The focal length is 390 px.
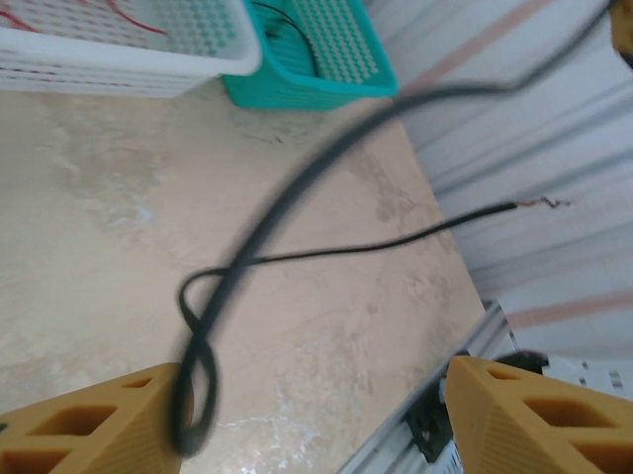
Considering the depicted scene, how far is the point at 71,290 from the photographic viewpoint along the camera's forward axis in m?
0.286

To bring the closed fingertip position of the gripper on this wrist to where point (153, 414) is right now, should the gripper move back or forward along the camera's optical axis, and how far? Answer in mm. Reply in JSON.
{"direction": "back", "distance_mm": 20}

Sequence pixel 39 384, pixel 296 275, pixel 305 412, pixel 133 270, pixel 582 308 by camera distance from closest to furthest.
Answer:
pixel 39 384 → pixel 133 270 → pixel 305 412 → pixel 296 275 → pixel 582 308

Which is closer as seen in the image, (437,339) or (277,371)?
(277,371)

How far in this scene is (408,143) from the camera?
0.762 meters

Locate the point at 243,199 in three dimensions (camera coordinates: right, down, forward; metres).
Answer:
(-0.076, -0.038, 0.428)

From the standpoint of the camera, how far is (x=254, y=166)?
1.503ft

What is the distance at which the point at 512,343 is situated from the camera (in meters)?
0.771

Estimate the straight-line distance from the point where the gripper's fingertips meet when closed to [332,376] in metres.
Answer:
0.357

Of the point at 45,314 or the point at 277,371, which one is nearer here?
the point at 45,314

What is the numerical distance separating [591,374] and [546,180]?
0.399 meters

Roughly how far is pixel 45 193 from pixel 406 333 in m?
0.457

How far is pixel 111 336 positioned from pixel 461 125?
719mm

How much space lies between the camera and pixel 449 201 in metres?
0.813

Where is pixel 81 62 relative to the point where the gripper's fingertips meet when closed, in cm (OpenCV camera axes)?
(-15.0, -14.6, 15.3)

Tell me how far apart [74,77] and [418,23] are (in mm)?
702

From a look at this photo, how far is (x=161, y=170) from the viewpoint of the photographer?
1.221ft

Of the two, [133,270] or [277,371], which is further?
[277,371]

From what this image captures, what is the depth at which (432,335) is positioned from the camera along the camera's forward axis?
1.934 feet

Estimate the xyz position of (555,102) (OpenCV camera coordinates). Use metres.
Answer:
(0.421, -0.230, 0.661)

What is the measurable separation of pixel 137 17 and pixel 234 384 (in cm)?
39.0

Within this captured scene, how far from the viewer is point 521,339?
77.3 cm

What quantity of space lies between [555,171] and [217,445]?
0.690 meters

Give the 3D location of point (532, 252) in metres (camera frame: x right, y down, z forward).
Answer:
(0.420, 0.034, 0.730)

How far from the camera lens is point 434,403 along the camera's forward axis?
51.6 cm

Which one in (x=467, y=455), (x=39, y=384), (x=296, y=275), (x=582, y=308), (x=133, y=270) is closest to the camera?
(x=467, y=455)

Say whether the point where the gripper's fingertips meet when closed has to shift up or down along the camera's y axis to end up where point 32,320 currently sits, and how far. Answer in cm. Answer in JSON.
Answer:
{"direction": "down", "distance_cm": 2.5}
